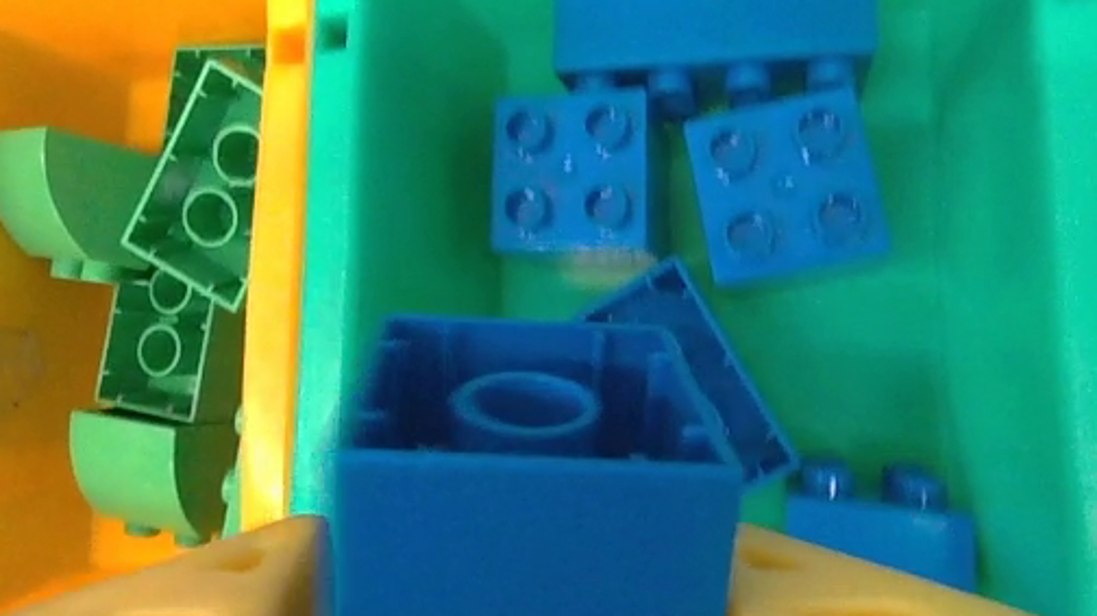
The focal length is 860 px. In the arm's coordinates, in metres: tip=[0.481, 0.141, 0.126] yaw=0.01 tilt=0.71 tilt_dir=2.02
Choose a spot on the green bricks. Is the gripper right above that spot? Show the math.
Green bricks: pixel (196, 216)
Spot straight below the gripper: (504, 559)
Gap right in the picture: about -0.096 m
Gap up in the picture: about 0.058 m
Picture right, in the arm's axes = (cos(yaw), sin(yaw)) = (cos(0.01), sin(0.01)) = (1.000, 0.010)
Picture up, in the arm's axes = (-sin(yaw), cos(yaw)) = (-0.010, 1.000)
Move = gap right * picture right + gap up * picture up = -0.096 * (1.000, 0.010) + 0.058 * (-0.010, 1.000) = (-0.097, 0.057) m
Target = tip + move = (0.481, 0.141) + (-0.097, 0.057) = (0.384, 0.198) m
Length of the move = sqrt((-0.097)^2 + 0.057^2) = 0.113 m
Lined up (within 0.02 m)? 0.113 >= 0.02, so no
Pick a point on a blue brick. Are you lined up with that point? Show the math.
Blue brick: pixel (532, 466)
Spot straight below the gripper: (504, 559)
Gap right in the picture: about 0.013 m
Gap up in the picture: about 0.013 m
Picture right, in the arm's axes = (cos(yaw), sin(yaw)) = (cos(0.01), sin(0.01)) = (1.000, 0.010)
Picture up, in the arm's axes = (-sin(yaw), cos(yaw)) = (-0.010, 1.000)
Move = gap right * picture right + gap up * picture up = 0.013 * (1.000, 0.010) + 0.013 * (-0.010, 1.000) = (0.013, 0.013) m
Target = tip + move = (0.481, 0.141) + (0.013, 0.013) = (0.494, 0.154) m
Length of the move = sqrt(0.013^2 + 0.013^2) = 0.018 m
Lined up (within 0.02 m)? 0.018 < 0.02, so yes
